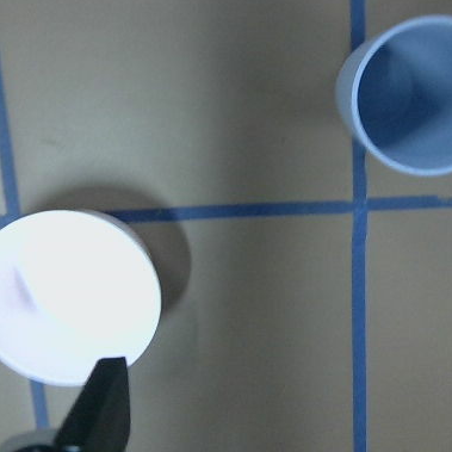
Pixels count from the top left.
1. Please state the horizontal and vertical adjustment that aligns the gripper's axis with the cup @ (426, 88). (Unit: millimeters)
It's 100 mm right and 87 mm up.
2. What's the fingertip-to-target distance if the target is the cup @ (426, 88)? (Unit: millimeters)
The gap is 242 mm.
